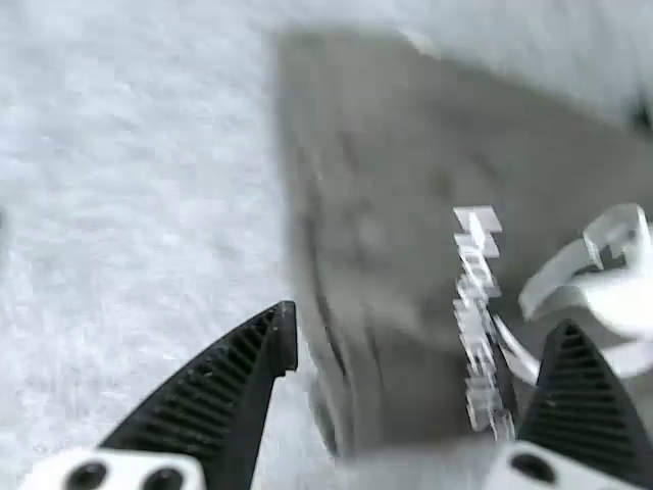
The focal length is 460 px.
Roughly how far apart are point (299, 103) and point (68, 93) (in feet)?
0.338

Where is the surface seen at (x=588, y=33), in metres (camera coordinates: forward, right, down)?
(0.205, 0.121, -0.092)

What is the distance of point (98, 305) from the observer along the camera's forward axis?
23.2cm

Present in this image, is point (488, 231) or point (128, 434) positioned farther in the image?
point (488, 231)

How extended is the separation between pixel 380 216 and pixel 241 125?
7.9 cm

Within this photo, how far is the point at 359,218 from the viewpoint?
0.225m

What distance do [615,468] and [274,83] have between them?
18.4cm

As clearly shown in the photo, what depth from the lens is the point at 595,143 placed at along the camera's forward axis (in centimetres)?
21.8

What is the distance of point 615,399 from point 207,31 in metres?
0.196

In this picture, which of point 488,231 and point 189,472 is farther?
point 488,231

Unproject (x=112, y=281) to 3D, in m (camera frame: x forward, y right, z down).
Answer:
(0.229, -0.100, 0.020)

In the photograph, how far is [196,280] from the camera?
0.753 ft

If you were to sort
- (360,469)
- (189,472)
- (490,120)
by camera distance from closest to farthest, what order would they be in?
(189,472)
(490,120)
(360,469)

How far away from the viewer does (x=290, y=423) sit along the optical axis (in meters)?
0.249

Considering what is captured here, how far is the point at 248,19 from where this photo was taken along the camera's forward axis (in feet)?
0.659

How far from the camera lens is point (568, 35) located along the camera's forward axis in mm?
205

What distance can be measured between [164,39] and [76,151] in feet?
0.215

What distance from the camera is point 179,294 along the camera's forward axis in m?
0.231

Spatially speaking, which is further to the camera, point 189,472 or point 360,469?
point 360,469

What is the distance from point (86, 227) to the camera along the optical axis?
0.222 metres

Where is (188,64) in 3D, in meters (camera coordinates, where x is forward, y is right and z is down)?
(0.205, -0.056, -0.078)

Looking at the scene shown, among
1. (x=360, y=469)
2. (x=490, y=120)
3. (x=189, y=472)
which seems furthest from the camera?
(x=360, y=469)
